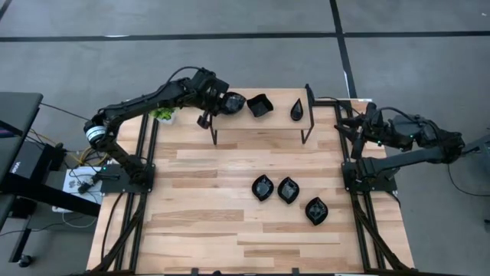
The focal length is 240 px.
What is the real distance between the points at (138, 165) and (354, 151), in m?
0.740
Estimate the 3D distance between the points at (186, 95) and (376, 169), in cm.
71.0
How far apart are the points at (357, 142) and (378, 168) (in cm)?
28.1
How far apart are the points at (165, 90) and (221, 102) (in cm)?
22.3
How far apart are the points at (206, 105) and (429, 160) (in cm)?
80.2
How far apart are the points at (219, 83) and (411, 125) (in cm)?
59.6
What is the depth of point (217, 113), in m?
0.903
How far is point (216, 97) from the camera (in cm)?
89.3
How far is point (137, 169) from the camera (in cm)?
90.7
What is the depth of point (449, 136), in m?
0.715
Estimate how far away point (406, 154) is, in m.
0.871
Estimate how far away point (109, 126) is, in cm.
66.6
